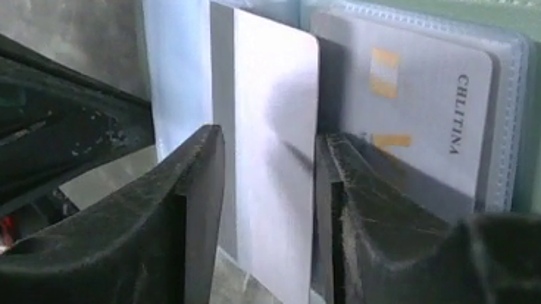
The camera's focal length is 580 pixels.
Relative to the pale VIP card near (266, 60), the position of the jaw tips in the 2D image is lower.
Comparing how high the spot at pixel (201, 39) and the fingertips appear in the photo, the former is higher.
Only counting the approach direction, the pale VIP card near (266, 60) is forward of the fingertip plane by 0.8 in.
